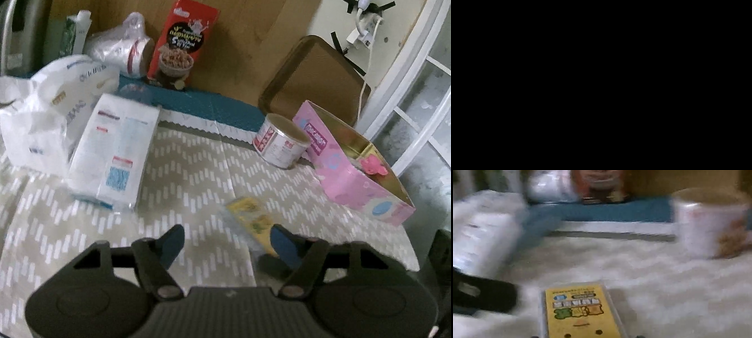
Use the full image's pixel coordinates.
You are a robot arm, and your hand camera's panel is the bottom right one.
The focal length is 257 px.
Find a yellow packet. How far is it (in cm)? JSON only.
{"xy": [585, 322], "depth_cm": 14.7}
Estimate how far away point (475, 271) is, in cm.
23.0
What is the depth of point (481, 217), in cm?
27.0
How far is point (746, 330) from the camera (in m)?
0.143
